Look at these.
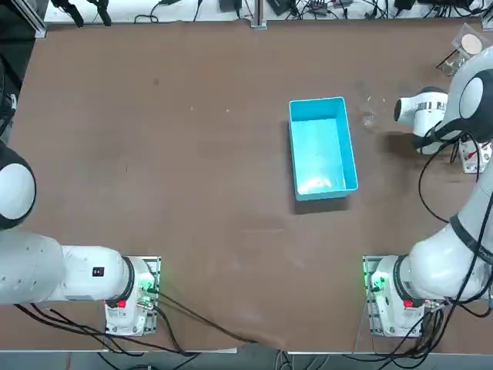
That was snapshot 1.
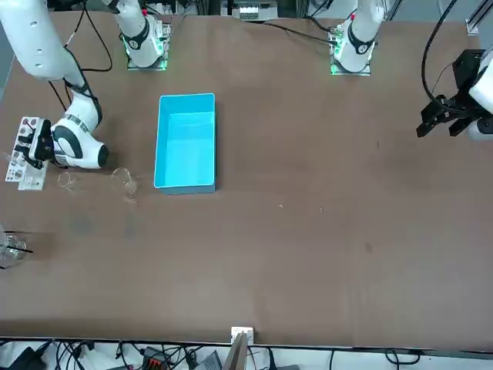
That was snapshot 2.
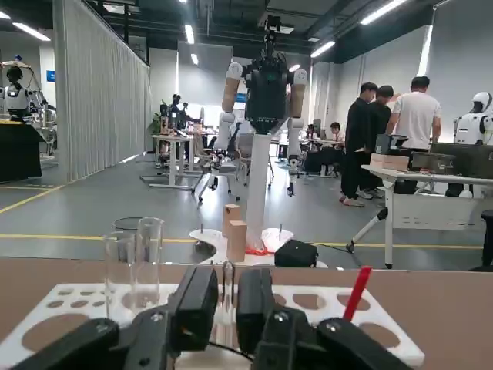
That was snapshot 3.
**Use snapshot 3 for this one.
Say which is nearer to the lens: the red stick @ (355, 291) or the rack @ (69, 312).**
the red stick

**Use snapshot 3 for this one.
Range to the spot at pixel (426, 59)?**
5.52 meters

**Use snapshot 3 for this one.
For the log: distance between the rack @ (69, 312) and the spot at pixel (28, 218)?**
3.12 meters

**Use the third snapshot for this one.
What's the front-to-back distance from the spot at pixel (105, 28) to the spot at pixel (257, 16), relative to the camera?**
1.70 meters

